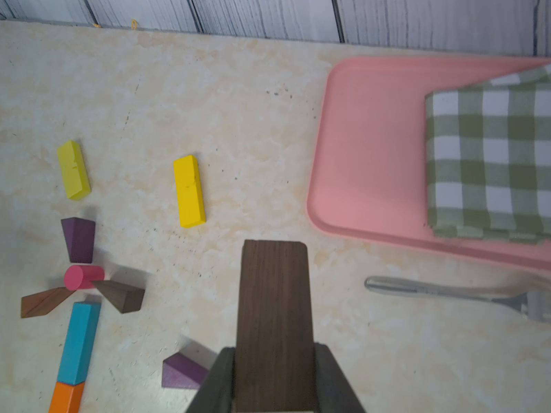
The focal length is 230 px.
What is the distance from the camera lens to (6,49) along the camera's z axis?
494mm

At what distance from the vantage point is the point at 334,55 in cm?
33.3

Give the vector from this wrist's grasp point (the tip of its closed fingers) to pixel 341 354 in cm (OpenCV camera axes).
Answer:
(7.0, 9.4, 15.0)

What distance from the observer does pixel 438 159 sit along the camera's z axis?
25.2cm

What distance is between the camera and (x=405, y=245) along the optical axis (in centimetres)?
24.6

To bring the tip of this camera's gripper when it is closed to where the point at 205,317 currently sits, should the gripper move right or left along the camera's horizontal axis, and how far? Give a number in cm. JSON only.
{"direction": "left", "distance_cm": 8.8}

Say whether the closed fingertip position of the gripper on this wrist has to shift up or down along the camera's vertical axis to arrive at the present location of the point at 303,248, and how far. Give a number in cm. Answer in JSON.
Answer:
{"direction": "up", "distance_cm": 3.9}

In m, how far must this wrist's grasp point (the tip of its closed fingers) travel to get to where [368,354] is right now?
0.20

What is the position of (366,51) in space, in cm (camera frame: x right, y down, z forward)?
(12.5, -19.7, 32.6)

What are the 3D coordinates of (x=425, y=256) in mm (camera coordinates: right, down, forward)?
(163, 51, 249)

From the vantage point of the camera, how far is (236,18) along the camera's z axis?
1.217 ft

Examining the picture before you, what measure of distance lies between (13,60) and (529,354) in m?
0.91

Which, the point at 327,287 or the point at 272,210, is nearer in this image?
the point at 327,287

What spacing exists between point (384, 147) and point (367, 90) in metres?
0.08

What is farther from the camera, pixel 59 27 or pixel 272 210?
pixel 59 27

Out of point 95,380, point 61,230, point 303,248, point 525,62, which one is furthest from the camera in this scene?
point 61,230

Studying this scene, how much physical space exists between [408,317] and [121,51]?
58.0 centimetres

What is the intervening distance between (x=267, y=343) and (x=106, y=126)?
17.69 inches

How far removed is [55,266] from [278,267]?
1.395 ft

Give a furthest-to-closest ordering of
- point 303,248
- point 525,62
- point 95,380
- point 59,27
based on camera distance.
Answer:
point 59,27 > point 95,380 > point 525,62 > point 303,248

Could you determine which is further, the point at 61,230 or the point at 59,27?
the point at 59,27

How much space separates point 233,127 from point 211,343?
26.8cm

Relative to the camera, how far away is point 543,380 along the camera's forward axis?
0.20 metres

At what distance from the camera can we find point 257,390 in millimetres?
71

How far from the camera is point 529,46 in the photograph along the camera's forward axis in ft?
0.92

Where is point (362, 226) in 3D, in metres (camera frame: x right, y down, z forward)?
(0.101, 0.023, 0.267)

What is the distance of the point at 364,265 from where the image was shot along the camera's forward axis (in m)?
0.26
